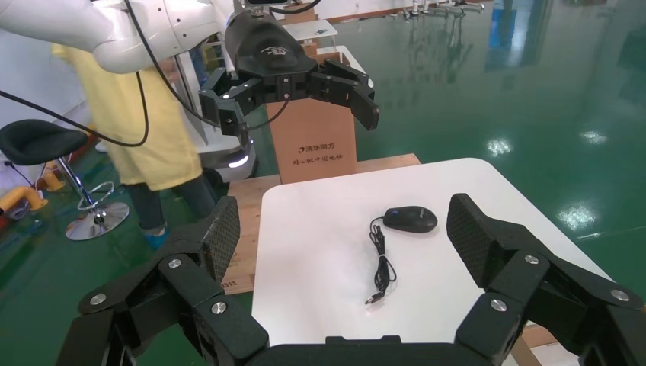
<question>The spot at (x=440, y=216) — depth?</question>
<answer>Its depth is about 59 cm.</answer>
